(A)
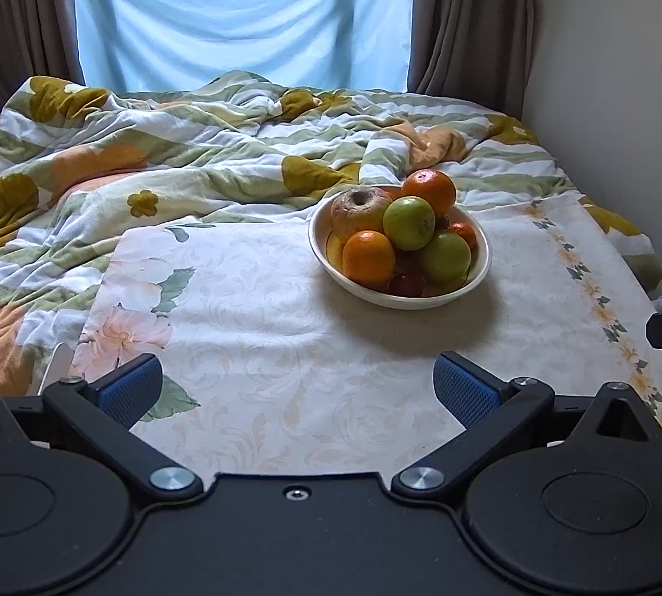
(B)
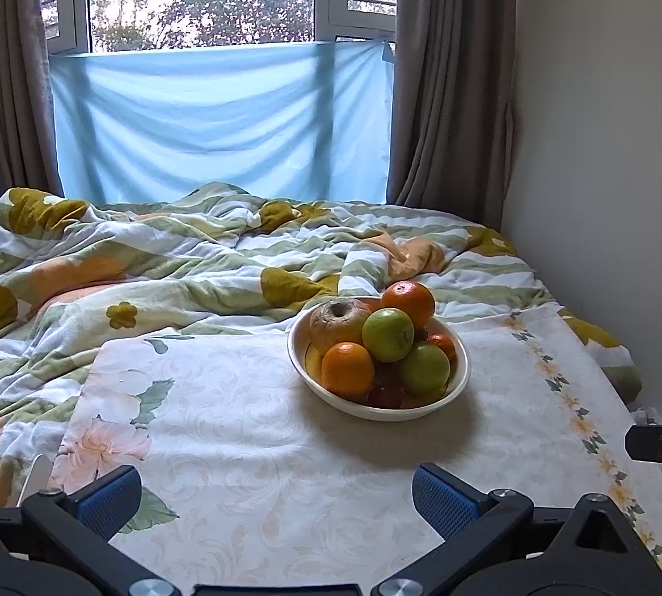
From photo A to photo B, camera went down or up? up
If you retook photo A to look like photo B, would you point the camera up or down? up
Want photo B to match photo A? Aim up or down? down
